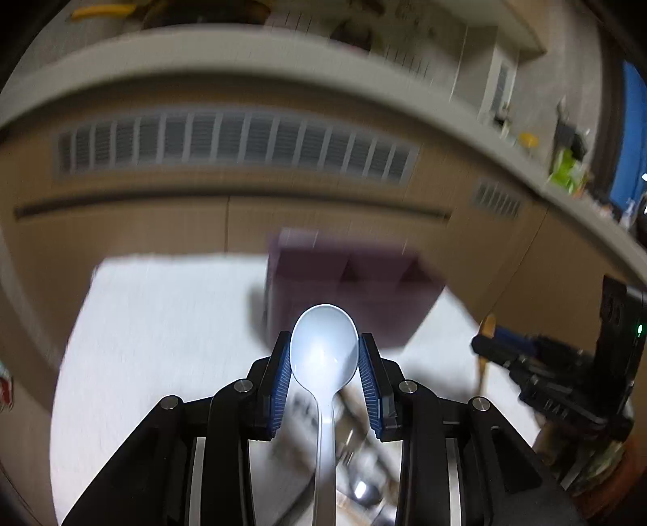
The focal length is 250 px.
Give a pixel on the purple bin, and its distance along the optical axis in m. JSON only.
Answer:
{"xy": [352, 291], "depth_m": 0.204}

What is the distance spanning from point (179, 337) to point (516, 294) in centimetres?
91.6

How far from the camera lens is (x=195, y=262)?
1.118 ft

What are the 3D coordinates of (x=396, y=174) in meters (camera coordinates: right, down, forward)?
(0.119, -0.162, 0.376)

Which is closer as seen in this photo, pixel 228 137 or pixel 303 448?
pixel 303 448

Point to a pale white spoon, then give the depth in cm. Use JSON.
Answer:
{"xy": [324, 347], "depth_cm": 12.4}

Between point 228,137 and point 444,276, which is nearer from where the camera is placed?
point 228,137

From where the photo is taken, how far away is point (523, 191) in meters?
0.522

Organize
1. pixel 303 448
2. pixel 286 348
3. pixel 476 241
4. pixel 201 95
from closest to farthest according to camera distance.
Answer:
pixel 286 348, pixel 303 448, pixel 201 95, pixel 476 241

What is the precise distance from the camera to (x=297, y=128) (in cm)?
28.5

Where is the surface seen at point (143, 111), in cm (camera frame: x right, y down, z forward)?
(-22.1, -19.8, 19.4)

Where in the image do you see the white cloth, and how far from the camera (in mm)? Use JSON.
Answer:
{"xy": [161, 323], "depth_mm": 240}

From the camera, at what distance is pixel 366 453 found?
0.183 metres

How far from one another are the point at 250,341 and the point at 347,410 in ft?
0.416

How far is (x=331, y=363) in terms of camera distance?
4.69 inches

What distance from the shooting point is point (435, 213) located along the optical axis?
18.17 inches

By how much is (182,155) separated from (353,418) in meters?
0.359

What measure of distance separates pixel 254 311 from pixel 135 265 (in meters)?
0.208

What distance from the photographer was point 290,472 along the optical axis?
15.7 cm

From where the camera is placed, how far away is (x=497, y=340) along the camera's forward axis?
0.177 m
